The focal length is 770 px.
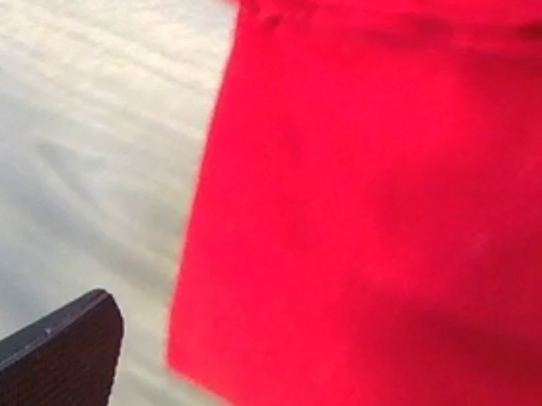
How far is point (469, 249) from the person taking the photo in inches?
6.80

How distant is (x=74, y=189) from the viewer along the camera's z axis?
0.300 metres

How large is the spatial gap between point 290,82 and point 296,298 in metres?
0.058

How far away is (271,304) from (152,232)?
0.077 meters

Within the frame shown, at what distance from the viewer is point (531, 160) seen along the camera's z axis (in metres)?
0.163

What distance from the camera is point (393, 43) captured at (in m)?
0.184

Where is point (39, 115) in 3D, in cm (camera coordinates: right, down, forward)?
(-8.8, -3.4, 30.7)

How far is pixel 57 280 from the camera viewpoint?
0.317 meters

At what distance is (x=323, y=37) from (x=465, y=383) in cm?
9.3

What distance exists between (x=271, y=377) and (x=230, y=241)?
0.040 m

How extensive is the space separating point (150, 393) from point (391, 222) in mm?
142

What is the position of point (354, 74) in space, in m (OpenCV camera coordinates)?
(0.021, -0.032, 0.192)

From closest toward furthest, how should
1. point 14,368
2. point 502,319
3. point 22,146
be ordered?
point 14,368 < point 502,319 < point 22,146

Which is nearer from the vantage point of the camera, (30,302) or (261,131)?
(261,131)

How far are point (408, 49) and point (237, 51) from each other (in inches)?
2.13

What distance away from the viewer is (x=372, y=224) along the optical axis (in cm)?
18.9

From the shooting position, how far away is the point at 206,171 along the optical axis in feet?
0.738

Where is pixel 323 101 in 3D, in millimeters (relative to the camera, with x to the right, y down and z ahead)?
(14, -26, 198)

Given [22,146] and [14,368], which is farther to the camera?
[22,146]

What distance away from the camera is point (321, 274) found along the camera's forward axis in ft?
0.654

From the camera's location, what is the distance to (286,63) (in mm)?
205

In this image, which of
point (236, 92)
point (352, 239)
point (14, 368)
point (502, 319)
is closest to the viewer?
point (14, 368)
